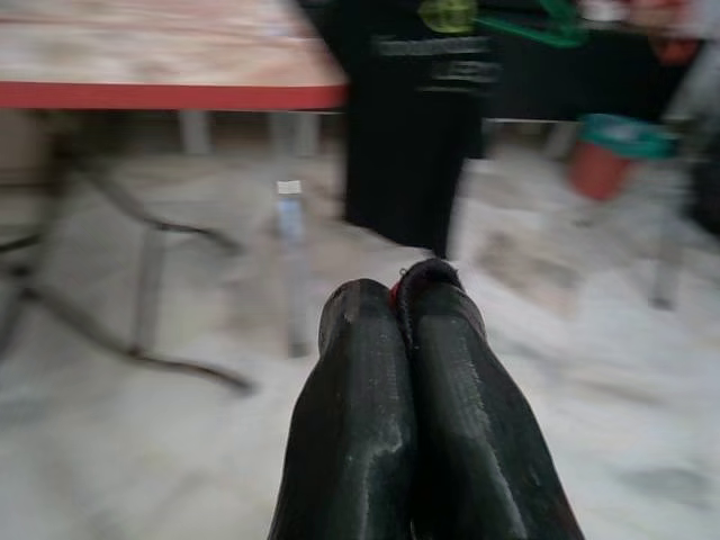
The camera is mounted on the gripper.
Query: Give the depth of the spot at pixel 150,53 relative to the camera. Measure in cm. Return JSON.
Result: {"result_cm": 35.9}
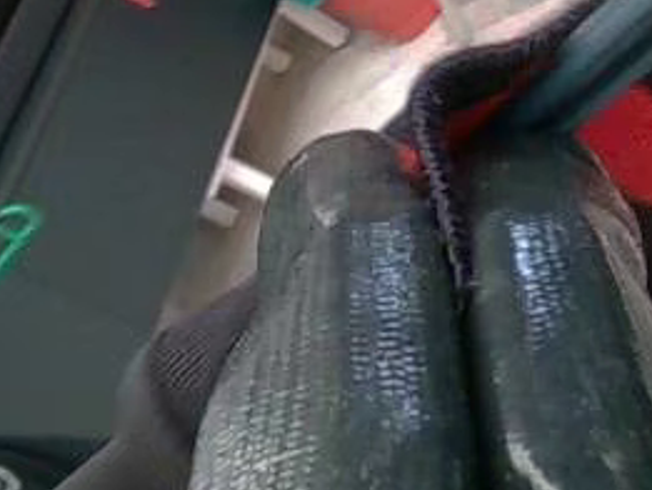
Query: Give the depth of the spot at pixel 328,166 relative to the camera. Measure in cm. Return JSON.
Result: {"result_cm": 8.1}
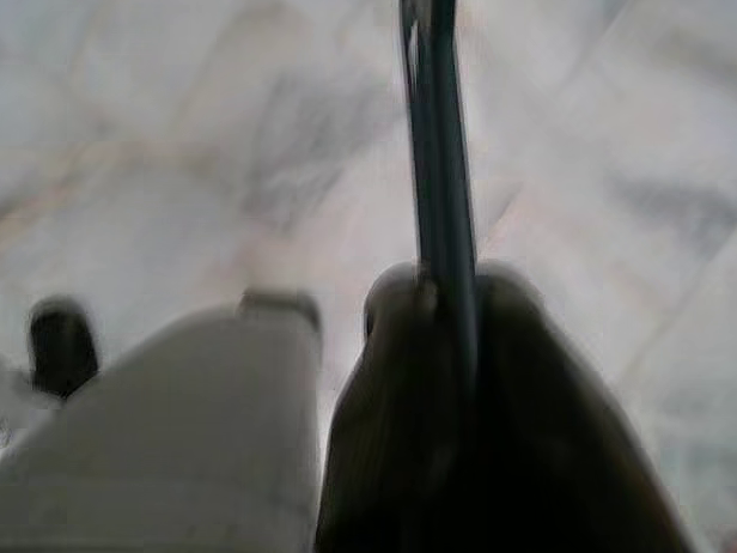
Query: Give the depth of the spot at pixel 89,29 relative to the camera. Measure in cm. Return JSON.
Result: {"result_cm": 59.5}
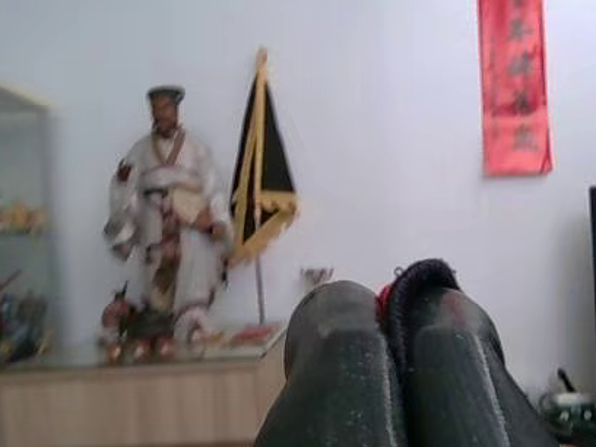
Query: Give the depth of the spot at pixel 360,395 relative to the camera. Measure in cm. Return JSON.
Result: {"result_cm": 6.3}
